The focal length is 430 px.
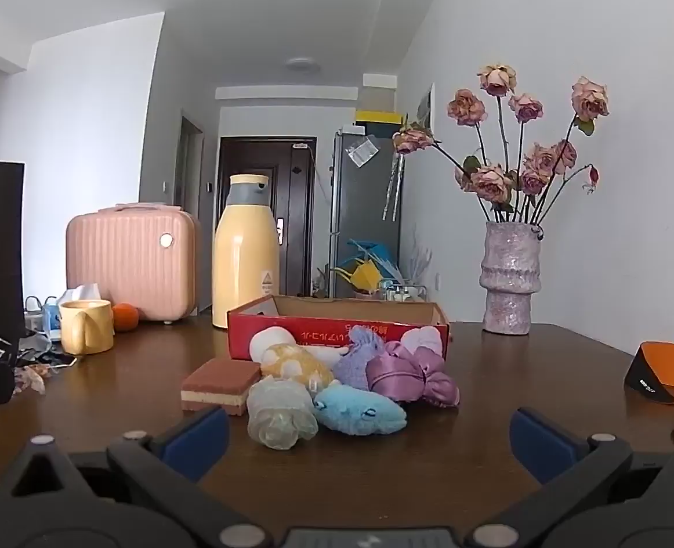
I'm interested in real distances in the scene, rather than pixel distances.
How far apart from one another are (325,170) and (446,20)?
305.6 cm

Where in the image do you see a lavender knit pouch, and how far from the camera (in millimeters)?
[359, 360], 496 millimeters

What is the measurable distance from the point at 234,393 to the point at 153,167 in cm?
317.5

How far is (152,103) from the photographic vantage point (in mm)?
2932

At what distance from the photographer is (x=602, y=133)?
0.813 m

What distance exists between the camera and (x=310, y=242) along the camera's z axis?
202.68 inches

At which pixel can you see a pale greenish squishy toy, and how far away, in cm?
(279,415), 35.0 cm

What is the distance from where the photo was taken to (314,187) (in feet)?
16.746

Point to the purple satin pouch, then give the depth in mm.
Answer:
(411, 375), 425 mm

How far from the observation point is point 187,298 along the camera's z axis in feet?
2.848

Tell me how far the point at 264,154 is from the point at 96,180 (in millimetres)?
2503

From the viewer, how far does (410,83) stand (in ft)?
10.339

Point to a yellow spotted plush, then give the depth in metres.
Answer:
[295,360], 0.462 metres

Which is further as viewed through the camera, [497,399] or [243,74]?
[243,74]

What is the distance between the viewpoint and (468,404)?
18.76 inches

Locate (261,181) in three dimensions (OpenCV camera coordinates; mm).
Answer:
(-155, -189, 861)

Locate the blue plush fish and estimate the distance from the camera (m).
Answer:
[359,412], 0.374 m

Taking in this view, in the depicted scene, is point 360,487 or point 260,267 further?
point 260,267

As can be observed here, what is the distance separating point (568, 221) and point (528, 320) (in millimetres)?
310

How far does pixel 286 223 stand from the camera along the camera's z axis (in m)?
5.130

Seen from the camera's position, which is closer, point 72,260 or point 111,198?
point 72,260

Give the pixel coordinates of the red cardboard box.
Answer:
(337, 332)

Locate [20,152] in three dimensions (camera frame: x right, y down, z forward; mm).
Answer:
(-2666, -1054, 2791)
